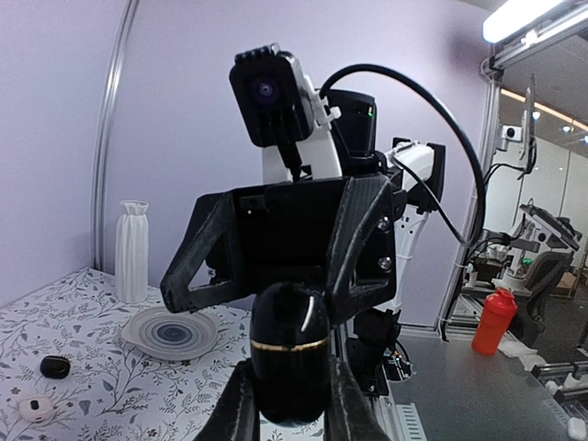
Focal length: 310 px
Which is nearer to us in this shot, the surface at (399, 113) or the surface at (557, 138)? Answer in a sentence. The surface at (399, 113) is nearer.
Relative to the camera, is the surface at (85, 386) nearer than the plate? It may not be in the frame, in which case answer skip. Yep.
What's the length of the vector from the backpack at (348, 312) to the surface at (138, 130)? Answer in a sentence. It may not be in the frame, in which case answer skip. skip
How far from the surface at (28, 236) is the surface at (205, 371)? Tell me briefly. Close to 518 mm.
